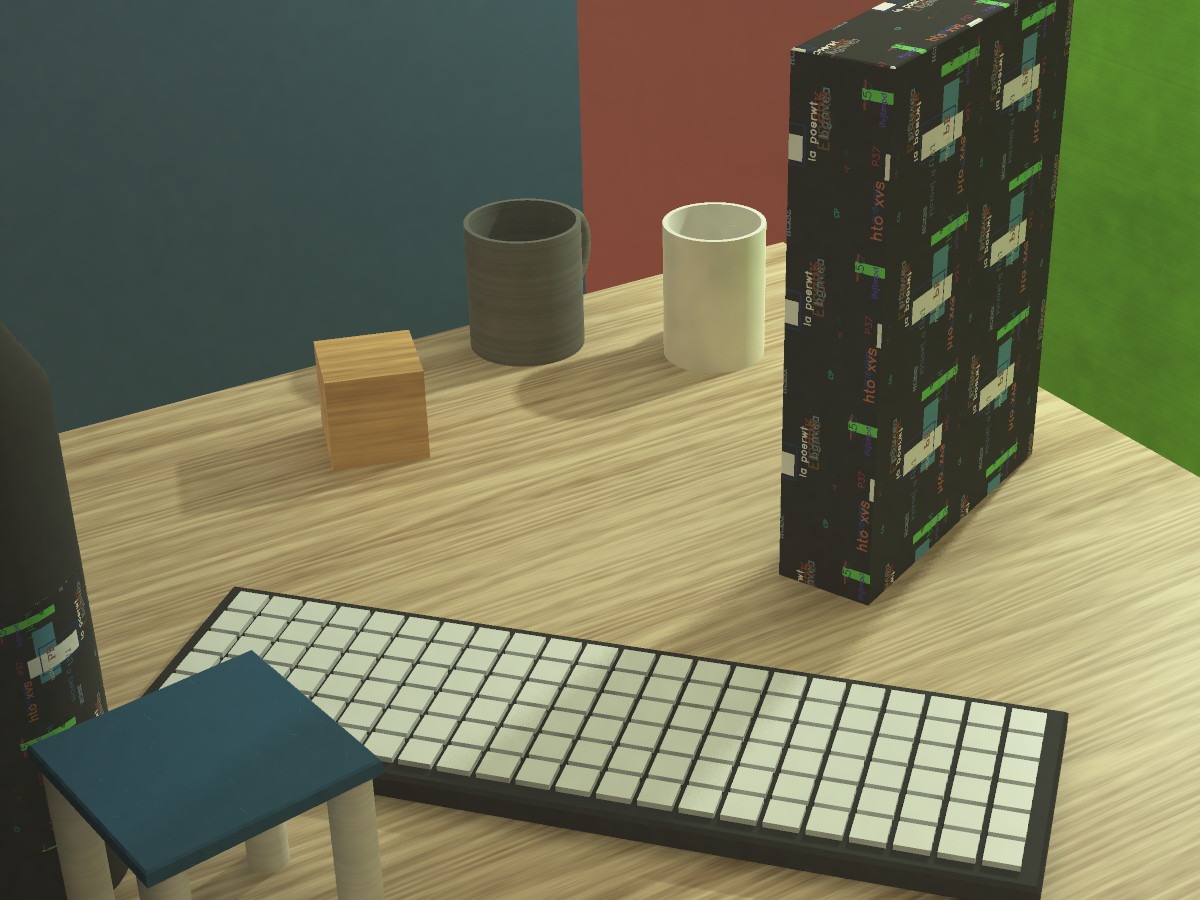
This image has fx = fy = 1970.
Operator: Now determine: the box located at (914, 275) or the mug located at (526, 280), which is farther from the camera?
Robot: mug
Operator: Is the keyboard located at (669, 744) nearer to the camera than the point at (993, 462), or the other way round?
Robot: keyboard located at (669, 744)
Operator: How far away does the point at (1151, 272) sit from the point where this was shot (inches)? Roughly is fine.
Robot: 60
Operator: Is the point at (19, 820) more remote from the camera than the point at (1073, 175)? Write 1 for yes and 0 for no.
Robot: 0
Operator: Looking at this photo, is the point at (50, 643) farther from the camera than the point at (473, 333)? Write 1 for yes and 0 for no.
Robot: 0
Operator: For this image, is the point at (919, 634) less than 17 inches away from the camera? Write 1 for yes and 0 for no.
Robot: 0
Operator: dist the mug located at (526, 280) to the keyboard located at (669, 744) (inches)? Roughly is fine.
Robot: 17
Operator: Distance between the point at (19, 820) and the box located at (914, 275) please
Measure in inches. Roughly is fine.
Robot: 19
